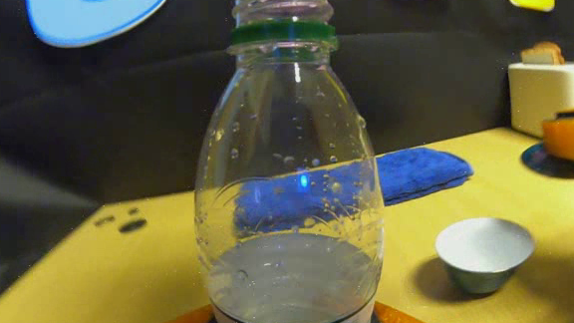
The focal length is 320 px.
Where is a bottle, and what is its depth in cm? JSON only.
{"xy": [290, 233], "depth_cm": 8.3}
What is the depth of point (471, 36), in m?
0.518
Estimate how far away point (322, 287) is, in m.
0.085
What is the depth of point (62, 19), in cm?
38.1
